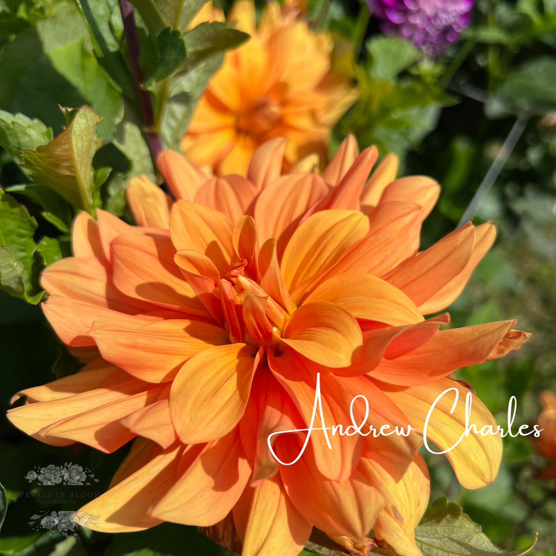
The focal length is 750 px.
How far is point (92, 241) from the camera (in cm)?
30.4
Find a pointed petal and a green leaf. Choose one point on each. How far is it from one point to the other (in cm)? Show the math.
Pointed petal: pixel (443, 355), depth ≈ 26.4 cm
Green leaf: pixel (68, 160), depth ≈ 28.5 cm
Difference in the image plane ≈ 15.5 cm
Depth difference = 28.5 − 26.4 = 2.1 cm
Distance = √(difference in the image plane² + depth difference²) = √(15.5² + 2.1²) = 15.6 cm
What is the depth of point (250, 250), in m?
0.290
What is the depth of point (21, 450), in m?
0.312
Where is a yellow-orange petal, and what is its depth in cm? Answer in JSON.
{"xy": [156, 346], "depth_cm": 27.0}
